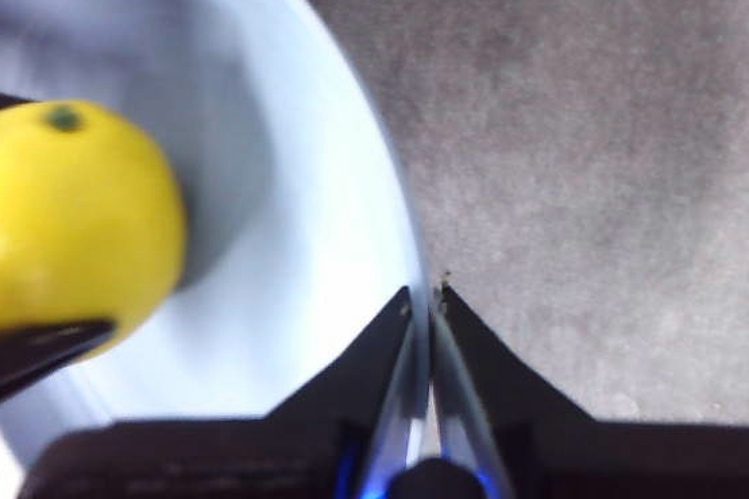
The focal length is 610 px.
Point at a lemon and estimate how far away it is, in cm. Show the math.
Location: (85, 220)
Edges: (84, 101), (84, 318)
Span in pixels = 318 - 101 = 217 px
Actual span ≈ 5.6 cm
Distance from the camera = focal length · actual span / span in pixels = 610 · 5.6 / 217 = 15.7 cm
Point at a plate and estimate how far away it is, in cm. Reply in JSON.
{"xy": [131, 3], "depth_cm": 16.5}
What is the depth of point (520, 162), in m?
0.23
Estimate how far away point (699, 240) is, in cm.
19.8
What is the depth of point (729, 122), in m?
0.19
